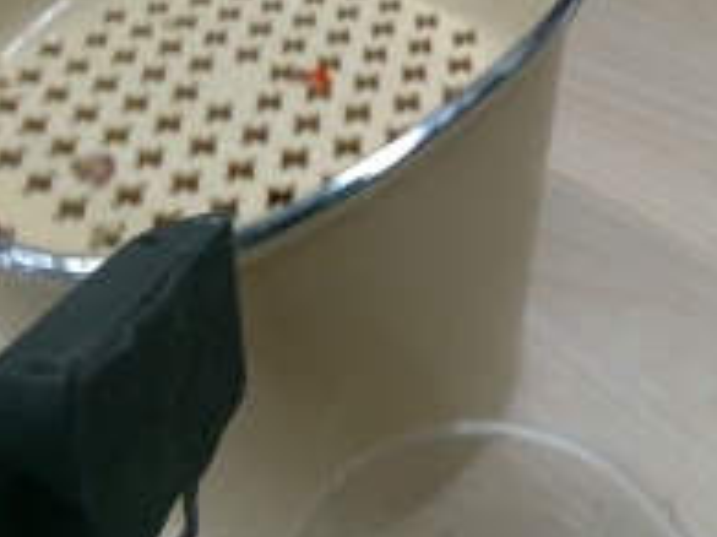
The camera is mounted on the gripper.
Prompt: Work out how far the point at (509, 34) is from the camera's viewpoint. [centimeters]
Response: I'd say 18.7 cm.

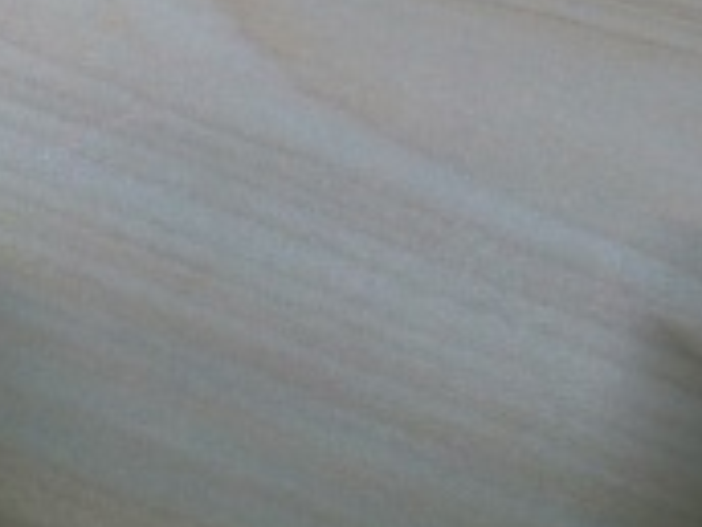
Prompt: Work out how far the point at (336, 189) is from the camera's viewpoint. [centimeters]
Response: I'd say 10.9 cm.

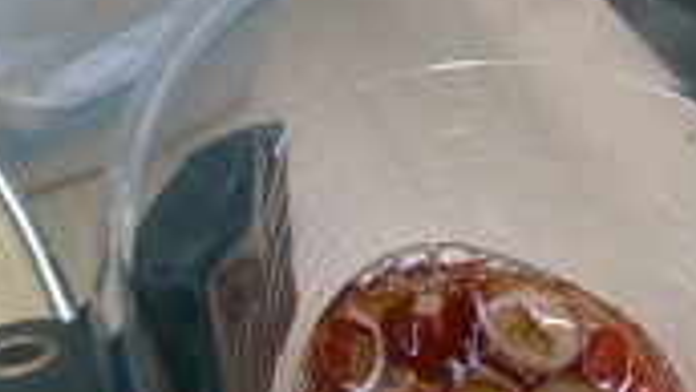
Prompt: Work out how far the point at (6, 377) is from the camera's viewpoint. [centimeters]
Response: I'd say 7.2 cm.

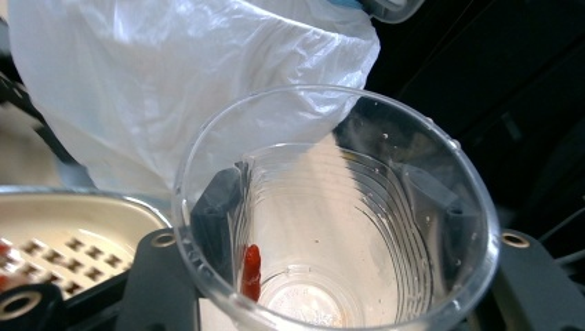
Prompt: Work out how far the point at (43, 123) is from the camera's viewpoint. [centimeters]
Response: I'd say 26.2 cm.

